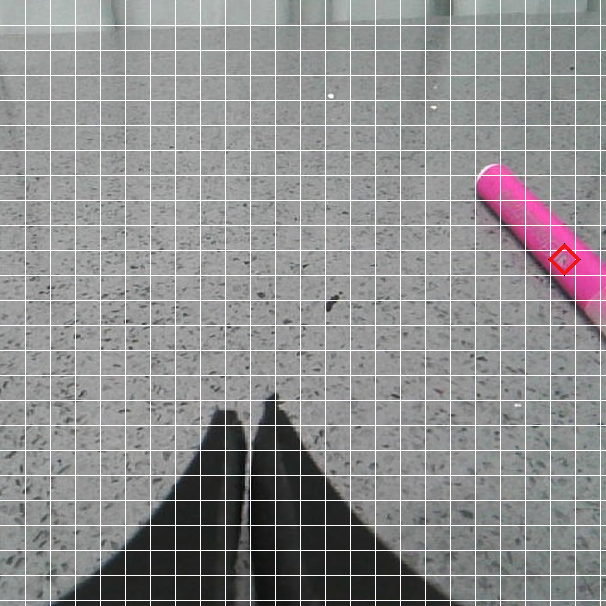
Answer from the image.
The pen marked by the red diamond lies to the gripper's right.
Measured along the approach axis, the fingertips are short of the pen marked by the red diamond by 11.4cm.
